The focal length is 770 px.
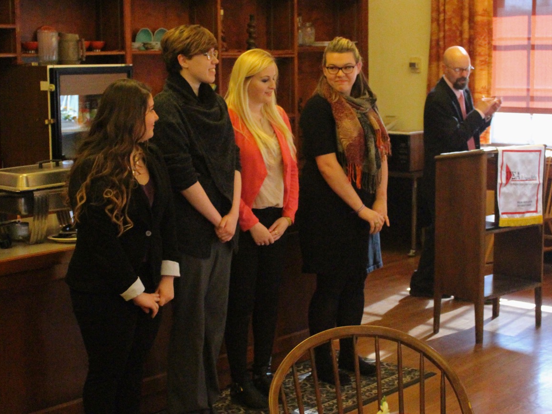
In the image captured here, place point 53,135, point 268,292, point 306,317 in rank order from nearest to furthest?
point 268,292 < point 306,317 < point 53,135

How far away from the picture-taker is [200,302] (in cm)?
274

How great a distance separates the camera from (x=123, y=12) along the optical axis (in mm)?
5032

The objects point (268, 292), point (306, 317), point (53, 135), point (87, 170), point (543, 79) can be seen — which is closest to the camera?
point (87, 170)

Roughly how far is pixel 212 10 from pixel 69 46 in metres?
1.21

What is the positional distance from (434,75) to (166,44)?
4040mm

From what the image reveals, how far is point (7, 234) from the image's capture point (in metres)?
2.75

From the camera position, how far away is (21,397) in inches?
104

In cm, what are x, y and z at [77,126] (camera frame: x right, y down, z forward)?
(-124, -50, 484)

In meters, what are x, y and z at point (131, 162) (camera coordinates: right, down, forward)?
(-0.44, -0.13, 2.34)

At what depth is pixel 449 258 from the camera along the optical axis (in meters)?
4.03

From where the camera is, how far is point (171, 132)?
2.57 meters

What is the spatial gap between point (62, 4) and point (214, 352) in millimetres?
3106

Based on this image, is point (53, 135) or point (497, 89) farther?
point (497, 89)

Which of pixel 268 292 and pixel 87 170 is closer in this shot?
pixel 87 170

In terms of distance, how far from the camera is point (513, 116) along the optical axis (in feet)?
20.3

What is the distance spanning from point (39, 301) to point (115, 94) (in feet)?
2.68

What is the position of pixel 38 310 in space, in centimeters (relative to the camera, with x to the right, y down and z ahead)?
(-82, 36, 265)

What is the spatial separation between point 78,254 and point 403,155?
409cm

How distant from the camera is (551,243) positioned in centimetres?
591

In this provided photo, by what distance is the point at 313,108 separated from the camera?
3.12 metres

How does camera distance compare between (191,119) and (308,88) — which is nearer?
(191,119)

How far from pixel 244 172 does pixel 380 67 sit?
163 inches
